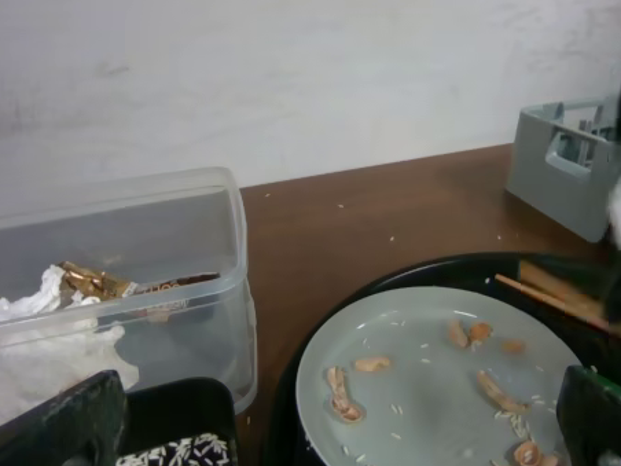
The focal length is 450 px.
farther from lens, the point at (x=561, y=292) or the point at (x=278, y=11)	point at (x=278, y=11)
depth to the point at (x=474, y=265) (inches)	15.7
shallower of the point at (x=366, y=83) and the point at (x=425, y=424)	point at (x=425, y=424)
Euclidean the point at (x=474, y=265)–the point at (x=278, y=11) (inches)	14.9
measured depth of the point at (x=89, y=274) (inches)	15.8
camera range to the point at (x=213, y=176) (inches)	15.7
